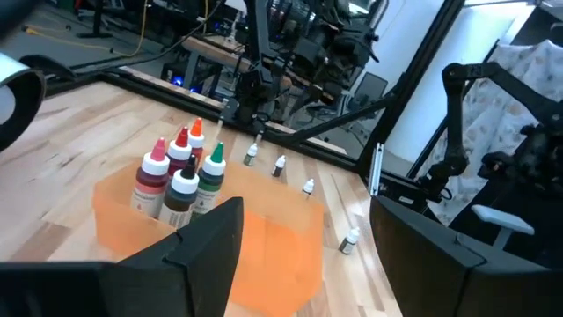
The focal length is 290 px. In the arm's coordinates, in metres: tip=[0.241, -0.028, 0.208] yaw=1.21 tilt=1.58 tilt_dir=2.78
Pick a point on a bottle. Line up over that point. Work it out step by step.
Bottle: at (153, 177)
Going straight down, the gripper lands: below the picture
Gap right in the picture ≈ -0.121 m
Gap up in the picture ≈ 0.204 m
Picture right, in the arm's axes = (cos(yaw), sin(yaw)) = (cos(1.21), sin(1.21)) = (0.353, 0.936)
Picture up, in the arm's axes = (-sin(yaw), cos(yaw)) = (-0.936, 0.353)
Move = gap right × picture right + gap up × picture up = -0.121 × (0.353, 0.936) + 0.204 × (-0.936, 0.353) = (-0.234, -0.041) m
Target = tip + move = (0.241, -0.028) + (-0.234, -0.041) = (0.007, -0.069) m
Length of the move = √((-0.234)² + (-0.041)²) = 0.238 m
Already lined up (within 0.02 m)? 0.238 ≥ 0.02, so no
